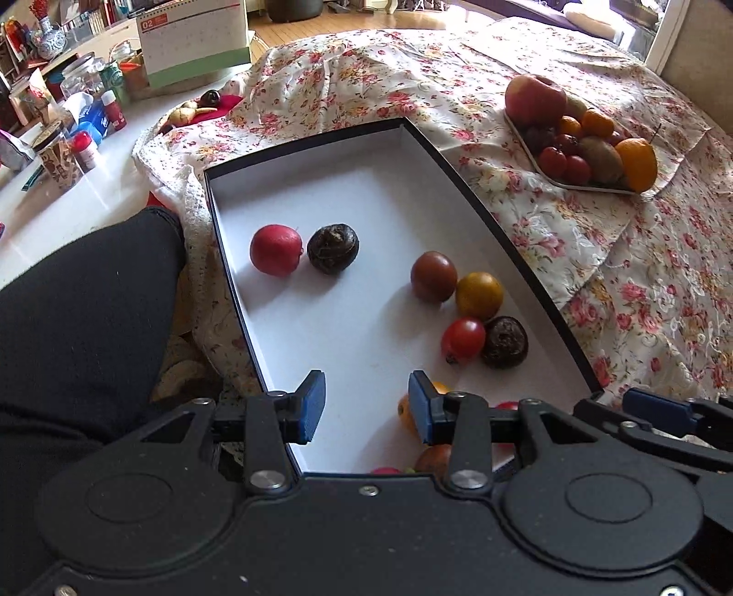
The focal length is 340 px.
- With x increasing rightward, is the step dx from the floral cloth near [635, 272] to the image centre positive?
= no
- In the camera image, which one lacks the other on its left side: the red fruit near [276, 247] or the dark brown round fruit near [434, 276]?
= the red fruit
